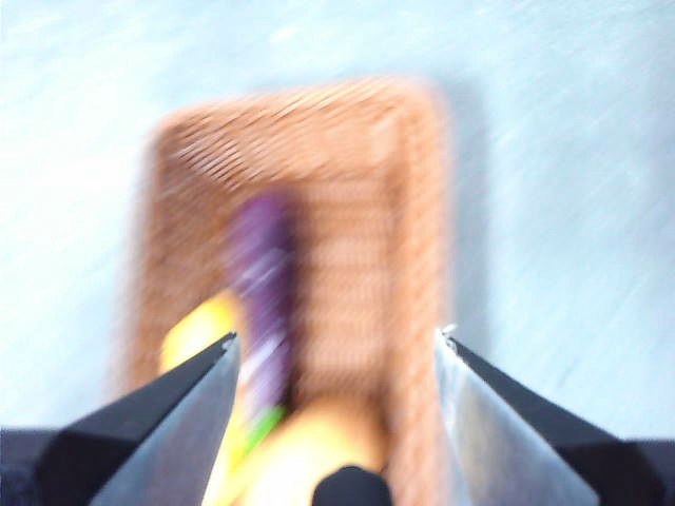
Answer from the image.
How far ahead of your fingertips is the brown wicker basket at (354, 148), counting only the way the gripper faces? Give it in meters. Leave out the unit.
0.189

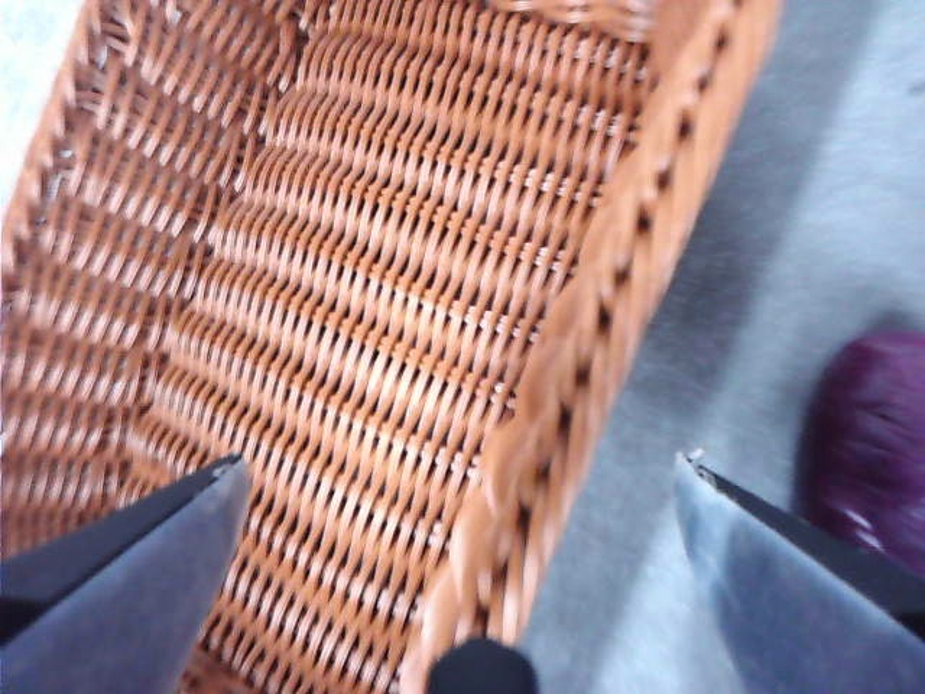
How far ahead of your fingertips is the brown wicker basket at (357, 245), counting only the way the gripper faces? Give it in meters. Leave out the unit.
0.099

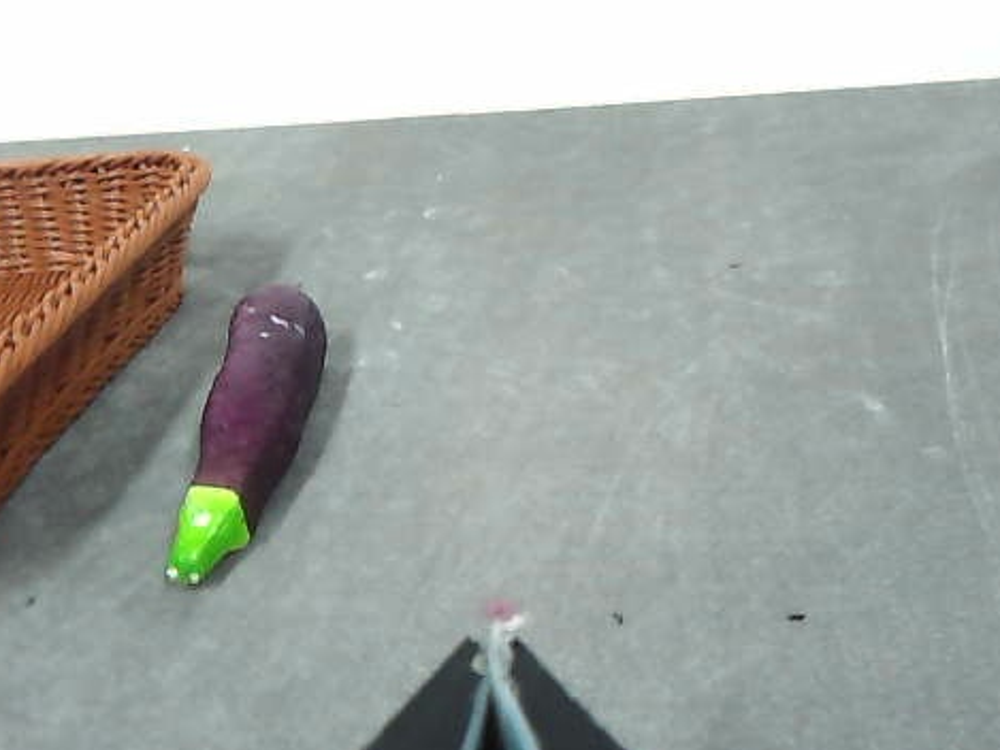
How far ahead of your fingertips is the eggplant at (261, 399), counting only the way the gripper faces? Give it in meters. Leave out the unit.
0.223

